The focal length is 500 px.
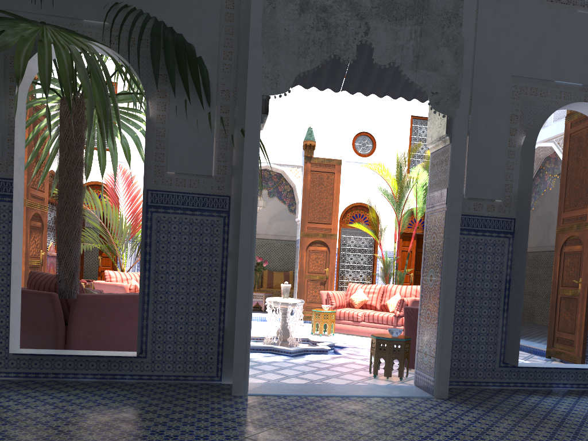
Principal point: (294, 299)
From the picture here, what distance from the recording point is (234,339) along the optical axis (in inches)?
118

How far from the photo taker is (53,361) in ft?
9.29

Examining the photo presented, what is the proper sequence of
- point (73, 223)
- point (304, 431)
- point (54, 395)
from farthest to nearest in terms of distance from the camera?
1. point (73, 223)
2. point (54, 395)
3. point (304, 431)

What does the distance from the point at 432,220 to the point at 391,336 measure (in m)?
1.11

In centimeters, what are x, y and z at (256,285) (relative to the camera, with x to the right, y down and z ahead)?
(-63, -25, 854)

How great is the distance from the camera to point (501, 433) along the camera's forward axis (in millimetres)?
2299

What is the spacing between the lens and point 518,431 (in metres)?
2.34

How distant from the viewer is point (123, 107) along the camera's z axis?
12.6ft

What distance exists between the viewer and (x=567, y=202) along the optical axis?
16.6 ft

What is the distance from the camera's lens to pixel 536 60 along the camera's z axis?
125 inches

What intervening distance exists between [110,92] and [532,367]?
3.04 meters

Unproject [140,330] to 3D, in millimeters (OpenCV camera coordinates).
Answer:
(-875, 174, 2864)

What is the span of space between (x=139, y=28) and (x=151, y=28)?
0.07 metres

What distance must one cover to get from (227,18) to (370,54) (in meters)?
1.10

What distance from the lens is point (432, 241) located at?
3020 mm

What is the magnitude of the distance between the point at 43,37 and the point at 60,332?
1.81 meters

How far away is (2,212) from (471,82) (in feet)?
9.38

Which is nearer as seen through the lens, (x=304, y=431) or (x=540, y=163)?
(x=304, y=431)

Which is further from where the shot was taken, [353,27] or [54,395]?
[353,27]

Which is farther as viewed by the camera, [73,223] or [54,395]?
[73,223]

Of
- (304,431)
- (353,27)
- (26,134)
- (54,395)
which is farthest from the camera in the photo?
(26,134)

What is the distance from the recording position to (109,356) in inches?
113

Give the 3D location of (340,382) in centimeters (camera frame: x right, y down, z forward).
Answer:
(34, 59, 362)
